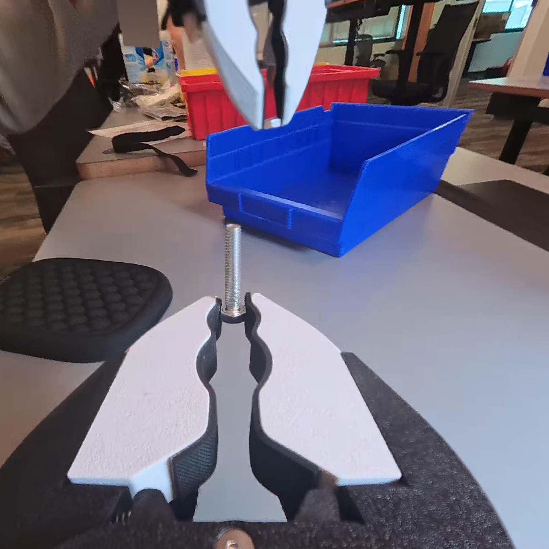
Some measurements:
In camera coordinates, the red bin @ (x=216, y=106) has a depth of 734 mm.
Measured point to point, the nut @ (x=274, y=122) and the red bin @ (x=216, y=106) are 599 mm apart.
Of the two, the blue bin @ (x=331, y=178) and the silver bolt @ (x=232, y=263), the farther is the blue bin.
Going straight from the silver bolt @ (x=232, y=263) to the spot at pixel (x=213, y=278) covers 234 mm.
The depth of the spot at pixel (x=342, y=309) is 302 mm.
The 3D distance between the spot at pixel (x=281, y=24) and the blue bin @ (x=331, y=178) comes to 425 mm.
